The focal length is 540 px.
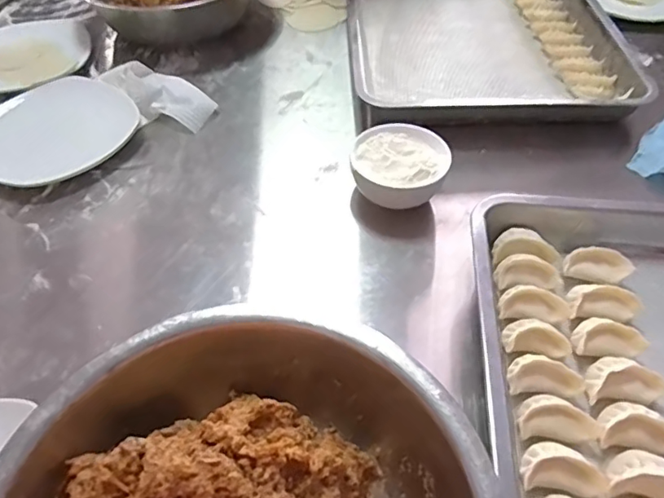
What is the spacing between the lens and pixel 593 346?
1.384 ft

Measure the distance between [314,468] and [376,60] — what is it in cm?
54.8

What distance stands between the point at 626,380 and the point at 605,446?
54 millimetres

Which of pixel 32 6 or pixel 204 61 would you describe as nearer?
pixel 204 61

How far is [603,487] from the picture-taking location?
1.167 feet

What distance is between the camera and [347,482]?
1.154ft

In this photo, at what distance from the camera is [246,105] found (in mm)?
674

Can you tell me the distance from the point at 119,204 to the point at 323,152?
22.7 centimetres

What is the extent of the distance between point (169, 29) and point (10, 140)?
26.8 centimetres

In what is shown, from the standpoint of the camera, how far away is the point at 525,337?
0.427 metres

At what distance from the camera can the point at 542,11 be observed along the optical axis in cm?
76.3

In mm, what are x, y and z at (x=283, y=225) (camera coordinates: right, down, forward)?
(-50, -24, 551)

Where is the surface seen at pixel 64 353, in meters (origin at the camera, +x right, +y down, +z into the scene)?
(-0.222, 0.087, 0.444)

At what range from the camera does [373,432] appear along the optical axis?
1.235 feet

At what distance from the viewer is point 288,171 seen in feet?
1.918

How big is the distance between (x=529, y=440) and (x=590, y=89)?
0.444 metres

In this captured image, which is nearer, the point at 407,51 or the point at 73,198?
the point at 73,198

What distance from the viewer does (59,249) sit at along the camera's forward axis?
0.522 metres

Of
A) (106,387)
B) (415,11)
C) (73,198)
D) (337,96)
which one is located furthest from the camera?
(415,11)

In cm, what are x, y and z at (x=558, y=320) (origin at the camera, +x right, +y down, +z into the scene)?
(18.4, 5.8, 44.1)

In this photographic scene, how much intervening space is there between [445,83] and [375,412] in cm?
46.4

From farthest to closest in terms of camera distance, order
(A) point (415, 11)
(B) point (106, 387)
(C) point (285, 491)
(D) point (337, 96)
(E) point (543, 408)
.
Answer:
(A) point (415, 11)
(D) point (337, 96)
(E) point (543, 408)
(B) point (106, 387)
(C) point (285, 491)

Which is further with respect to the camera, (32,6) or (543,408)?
(32,6)
